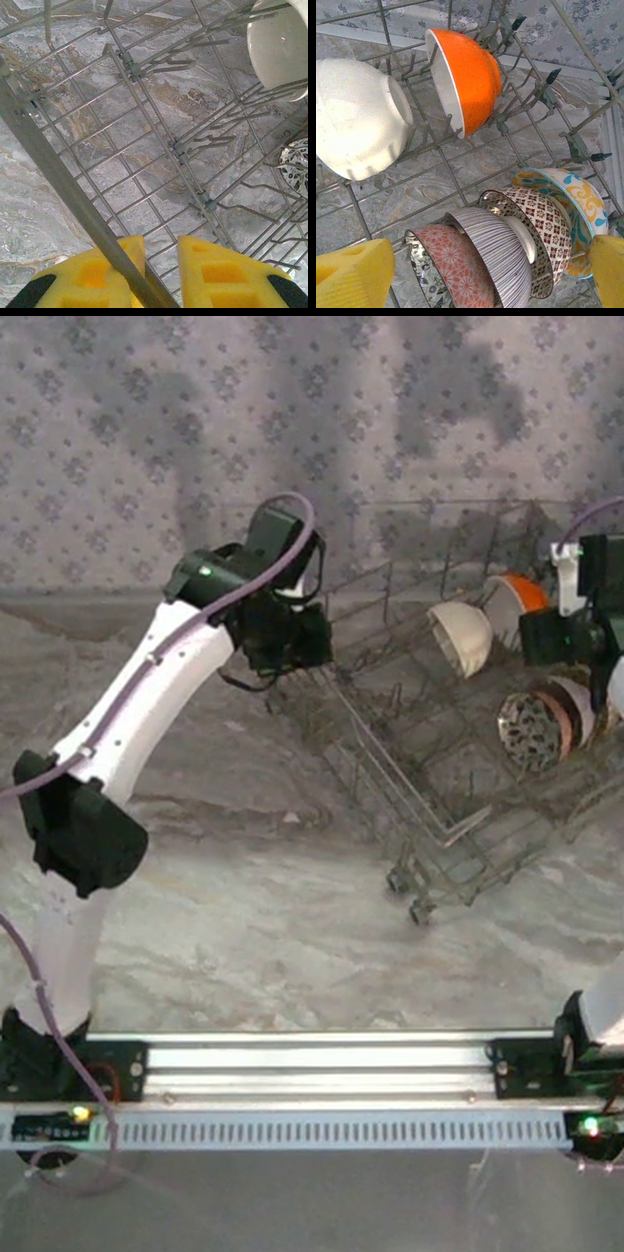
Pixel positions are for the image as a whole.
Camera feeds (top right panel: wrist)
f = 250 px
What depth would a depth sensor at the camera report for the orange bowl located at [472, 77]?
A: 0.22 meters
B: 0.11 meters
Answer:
A: 0.22 meters
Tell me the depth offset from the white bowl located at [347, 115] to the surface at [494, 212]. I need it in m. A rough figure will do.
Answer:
0.03 meters.
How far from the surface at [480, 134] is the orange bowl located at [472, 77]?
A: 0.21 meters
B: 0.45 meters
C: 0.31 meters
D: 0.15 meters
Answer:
D: 0.15 meters
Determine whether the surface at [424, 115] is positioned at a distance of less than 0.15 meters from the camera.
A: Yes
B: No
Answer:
B: No
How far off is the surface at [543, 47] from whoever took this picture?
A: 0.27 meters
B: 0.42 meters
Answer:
B: 0.42 meters
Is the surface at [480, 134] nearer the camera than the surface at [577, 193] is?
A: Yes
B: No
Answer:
B: No
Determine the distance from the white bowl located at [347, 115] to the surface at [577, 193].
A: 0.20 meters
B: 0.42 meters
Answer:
A: 0.20 meters
